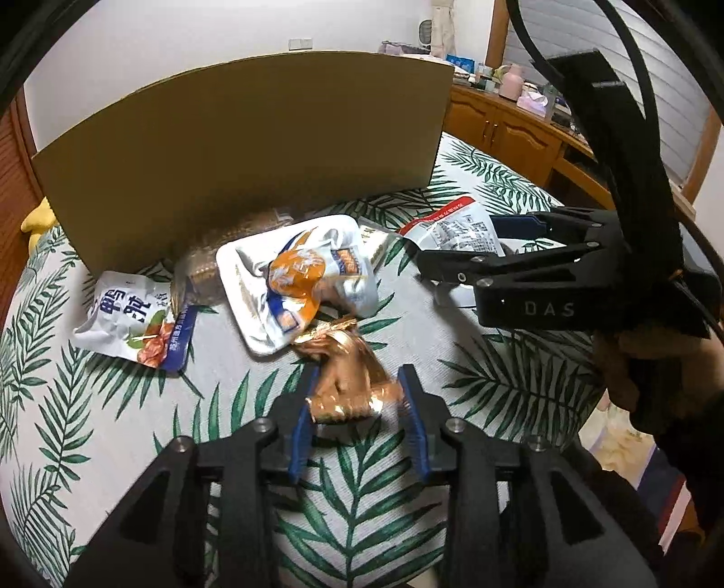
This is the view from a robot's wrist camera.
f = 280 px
Range to the brown cardboard box located at x=254, y=149?
A) 14.6cm
B) 31.3cm
Answer: A
Range to the palm-leaf patterned tabletop located at x=407, y=513?
A) 43.2cm
B) 19.7cm
C) 8.9cm
Answer: C
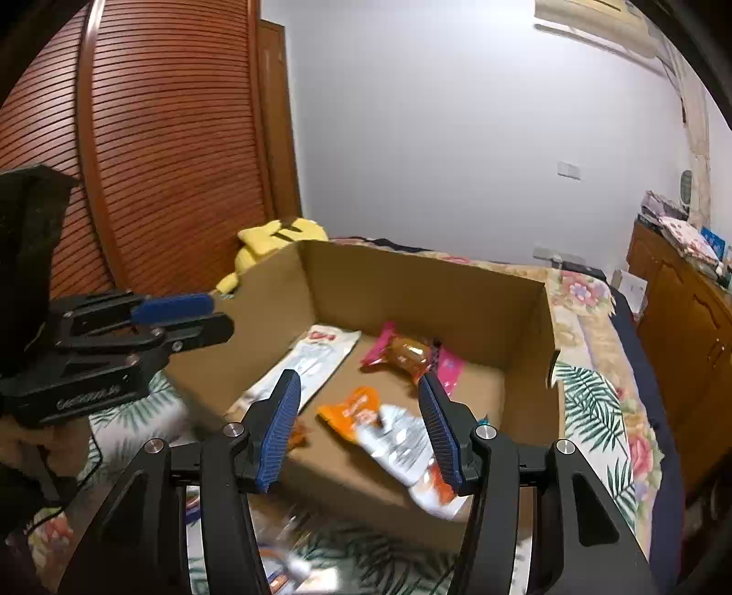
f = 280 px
Range to the open cardboard box located at x=411, y=279?
A) 30.9cm
B) 15.6cm
Answer: A
Range to the yellow plush toy located at x=275, y=238?
A) 101.4cm
B) 307.8cm
C) 176.6cm
D) 58.2cm
Answer: A
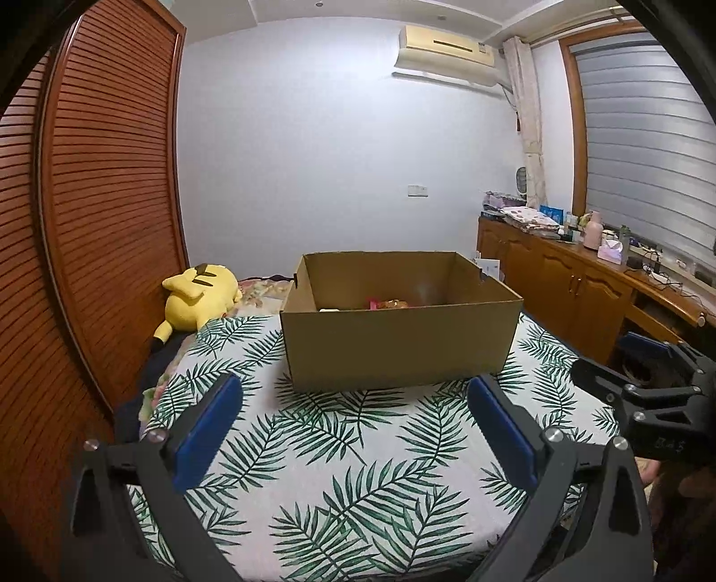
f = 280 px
Range to the wooden cabinet located at x=582, y=287?
A) 113.6cm
B) 181.1cm
Answer: A
Range to the yellow plush toy located at x=197, y=296?
A) 87.2cm
B) 46.4cm
Answer: A
